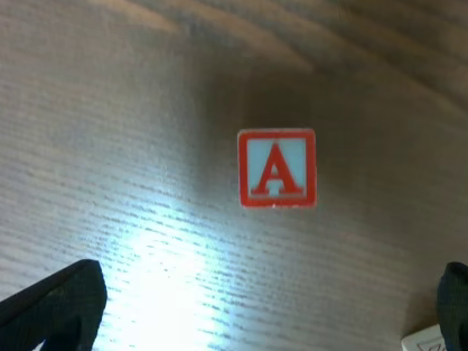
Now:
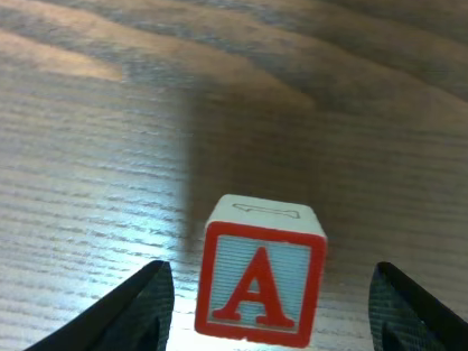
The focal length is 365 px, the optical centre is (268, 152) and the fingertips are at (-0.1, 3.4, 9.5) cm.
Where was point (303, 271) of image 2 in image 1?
[301, 156]
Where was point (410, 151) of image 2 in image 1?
[374, 108]
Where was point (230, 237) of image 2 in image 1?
[254, 139]
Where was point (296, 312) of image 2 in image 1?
[303, 182]
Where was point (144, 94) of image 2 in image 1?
[199, 48]
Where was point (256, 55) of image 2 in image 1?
[279, 31]
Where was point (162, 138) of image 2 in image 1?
[207, 80]
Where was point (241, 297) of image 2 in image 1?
[267, 178]
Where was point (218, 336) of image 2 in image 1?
[257, 206]
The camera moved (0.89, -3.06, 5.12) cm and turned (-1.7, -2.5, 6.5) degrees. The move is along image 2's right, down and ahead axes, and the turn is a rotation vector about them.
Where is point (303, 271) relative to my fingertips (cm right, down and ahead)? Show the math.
In image 1: (301, 156)
Lens distortion: small
With the camera's turn undone = (301, 156) rotated by (1.7, 2.5, -6.5) degrees = (317, 140)
Parallax in y = 140 - 271 = -131 px
Pixels from centre = 140 - 152 = -12 px
Depth = (focal length · move down - pixels from centre · move ahead) / parallax = (365 · (-3.06) - (-12) · 5.12) / (-131) = (-1116.9 - (-61.44)) / (-131) = -1055.46 / (-131) = 8.1 cm
Right of the camera = (x - centre x) · depth / focal length = (303 - 268) · 8.1 / 365 = 0.8 cm
Down from the camera = (y - centre y) · depth / focal length = (271 - 152) · 8.1 / 365 = 2.6 cm
From the fingertips = (right, down, depth) - fingertips = (0.8, 2.6, 8.1) - (-0.1, 3.4, 9.5) = (0.9, -0.8, -1.4) cm
Between the fingers? maybe
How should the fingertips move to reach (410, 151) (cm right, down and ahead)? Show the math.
In image 1: (374, 108)
Lens distortion: small
With the camera's turn undone = (374, 108) rotated by (1.7, 2.5, -6.5) degrees = (386, 83)
Parallax in y = 83 - 151 = -68 px
Pixels from centre = 83 - 152 = -69 px
Depth = (focal length · move down - pixels from centre · move ahead) / parallax = (365 · (-3.06) - (-69) · 5.12) / (-68) = (-1116.9 - (-353.28)) / (-68) = -763.62 / (-68) = 11.2 cm
Right of the camera = (x - centre x) · depth / focal length = (410 - 268) · 11.2 / 365 = 4.4 cm
Down from the camera = (y - centre y) · depth / focal length = (151 - 152) · 11.2 / 365 = 0.0 cm
From the fingertips = (right, down, depth) - fingertips = (4.4, 0.0, 11.2) - (-0.1, 3.4, 9.5) = (4.5, -3.4, 1.7) cm
Between the fingers? no
